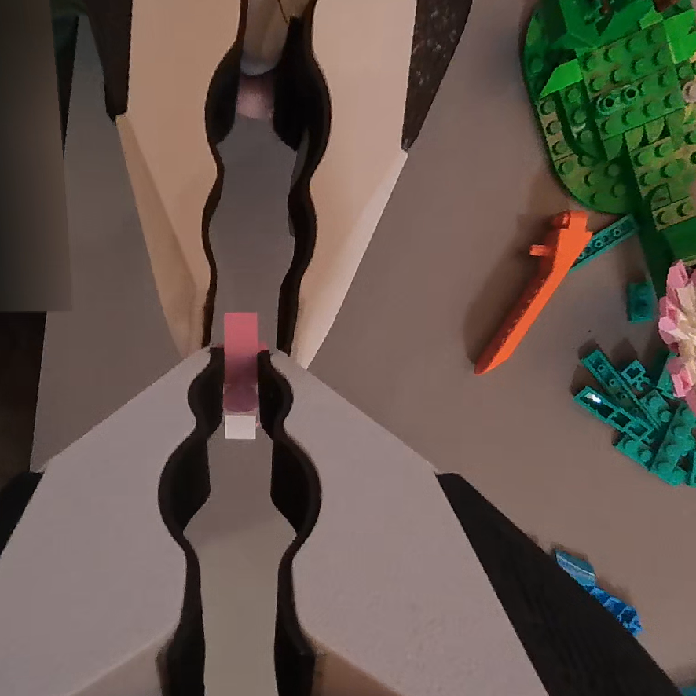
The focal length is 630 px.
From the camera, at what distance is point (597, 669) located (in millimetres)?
70

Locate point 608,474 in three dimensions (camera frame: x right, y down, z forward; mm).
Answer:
(109, 58, 294)

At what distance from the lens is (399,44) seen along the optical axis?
16.0 centimetres

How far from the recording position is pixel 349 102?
0.514 ft

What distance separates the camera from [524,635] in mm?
73

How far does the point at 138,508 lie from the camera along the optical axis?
0.275 ft

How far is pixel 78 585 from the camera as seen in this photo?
0.232ft

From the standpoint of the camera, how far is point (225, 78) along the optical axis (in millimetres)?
156

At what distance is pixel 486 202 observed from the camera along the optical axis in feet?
0.914

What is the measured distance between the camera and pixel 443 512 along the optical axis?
90 mm
